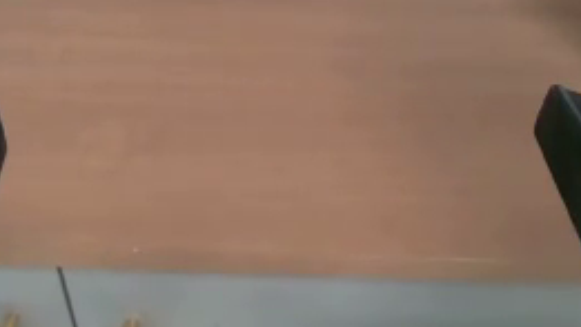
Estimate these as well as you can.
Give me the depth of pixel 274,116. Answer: About 44.8 centimeters
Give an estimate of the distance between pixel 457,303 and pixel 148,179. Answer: About 18.9 centimeters
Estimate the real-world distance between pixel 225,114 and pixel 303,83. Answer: About 6.0 centimeters
